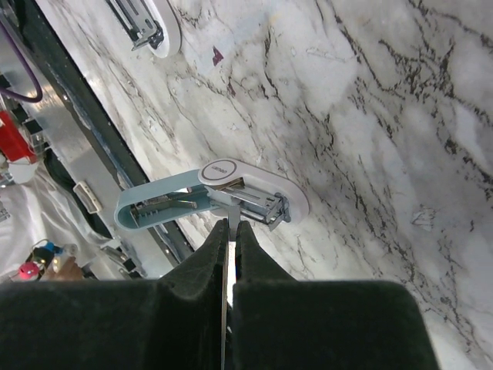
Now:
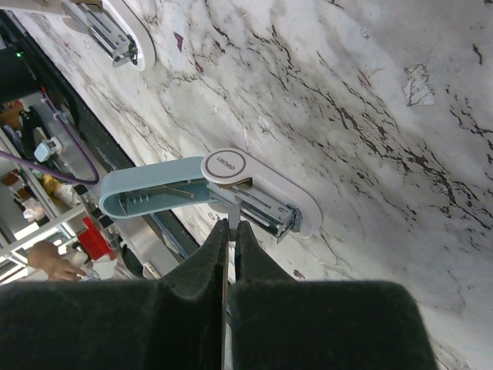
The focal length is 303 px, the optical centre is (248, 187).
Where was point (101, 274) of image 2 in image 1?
[15, 175]
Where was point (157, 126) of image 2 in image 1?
[152, 97]
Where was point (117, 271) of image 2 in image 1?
[38, 177]
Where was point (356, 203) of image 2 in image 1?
[339, 248]
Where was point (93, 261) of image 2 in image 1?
[9, 162]
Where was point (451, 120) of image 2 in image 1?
[434, 245]
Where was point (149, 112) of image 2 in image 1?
[145, 81]
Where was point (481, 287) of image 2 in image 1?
hidden
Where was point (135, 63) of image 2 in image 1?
[155, 48]
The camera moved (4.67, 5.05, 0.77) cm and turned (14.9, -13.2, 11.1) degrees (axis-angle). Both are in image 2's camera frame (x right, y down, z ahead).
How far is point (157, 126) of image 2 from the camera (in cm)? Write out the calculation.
Match in image 1: (152, 97)
Lens distortion: small
Without the rotation = (152, 97) rotated by (-14.9, 13.2, -11.1) degrees = (220, 192)
Shift in y = 192 - 126 = 66 px
Pixels from centre = 192 - 187 = 5 px
Depth = (focal length · move down - pixels from centre · move ahead) / shift = (303 · 5.05 - 5 · 0.77) / 66 = (1530.15 - 3.85) / 66 = 1526.3 / 66 = 23.1 cm
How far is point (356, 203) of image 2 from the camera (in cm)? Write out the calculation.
Match in image 1: (339, 248)
Lens distortion: small
Without the rotation = (339, 248) rotated by (-14.9, 13.2, -11.1) degrees = (457, 318)
Shift in y = 318 - 203 = 115 px
Pixels from centre = 318 - 187 = 131 px
Depth = (focal length · move down - pixels from centre · move ahead) / shift = (303 · 5.05 - 131 · 0.77) / 115 = (1530.15 - 100.87) / 115 = 1429.28 / 115 = 12.4 cm
